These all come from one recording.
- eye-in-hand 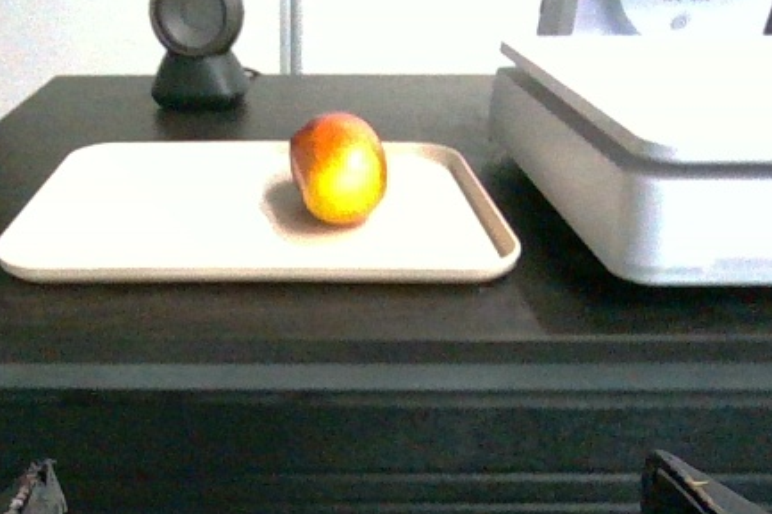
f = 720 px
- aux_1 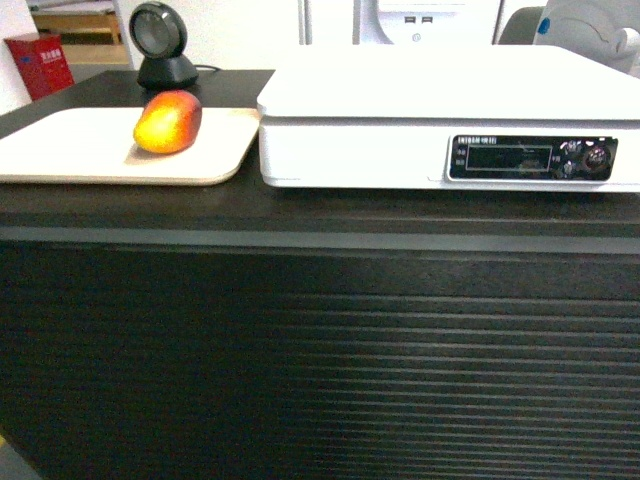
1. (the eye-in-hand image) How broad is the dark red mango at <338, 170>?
5.9 cm
